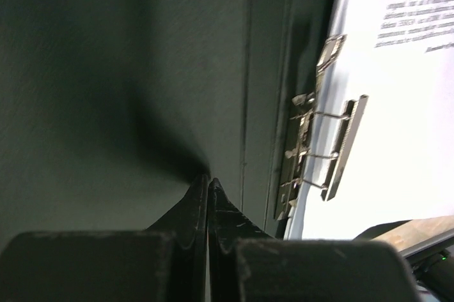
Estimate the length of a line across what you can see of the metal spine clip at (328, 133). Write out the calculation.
True size ≈ 3.4 cm
Edge pixels: (289, 120), (353, 141)
Size in pixels = √((353 - 289)² + (141 - 120)²) = 67 px
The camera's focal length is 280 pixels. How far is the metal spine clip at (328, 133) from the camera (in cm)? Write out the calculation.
Depth = focal length · true size / size in pixels = 280 · 3.4 / 67 = 14.2 cm
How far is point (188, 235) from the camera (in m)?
0.074
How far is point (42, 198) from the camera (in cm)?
12.0
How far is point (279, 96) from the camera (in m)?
0.142
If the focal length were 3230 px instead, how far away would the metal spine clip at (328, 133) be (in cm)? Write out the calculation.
Depth = focal length · true size / size in pixels = 3230 · 3.4 / 67 = 163.9 cm
